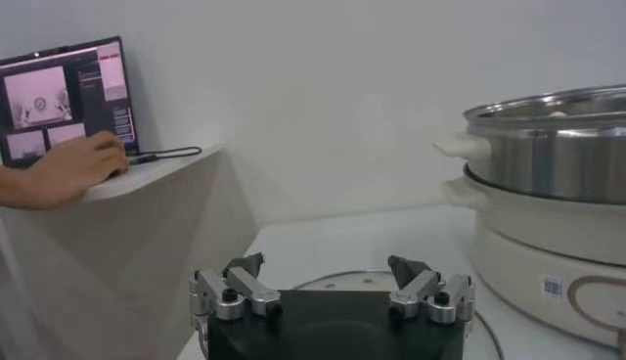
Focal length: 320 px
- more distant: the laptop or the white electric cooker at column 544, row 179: the laptop
